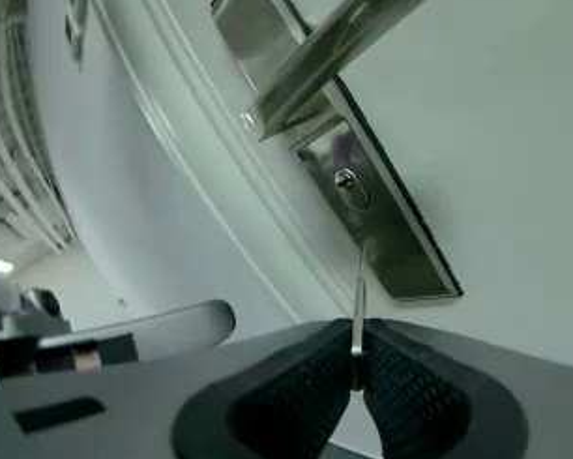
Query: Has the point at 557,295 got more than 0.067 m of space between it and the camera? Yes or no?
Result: Yes
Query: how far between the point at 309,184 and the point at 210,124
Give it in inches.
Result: 5.1 in
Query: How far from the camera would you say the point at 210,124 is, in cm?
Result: 29.4 cm
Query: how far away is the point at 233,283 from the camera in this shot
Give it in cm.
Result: 51.6 cm
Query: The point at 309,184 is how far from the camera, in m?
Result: 0.259 m
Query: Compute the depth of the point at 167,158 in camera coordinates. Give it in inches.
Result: 16.7 in
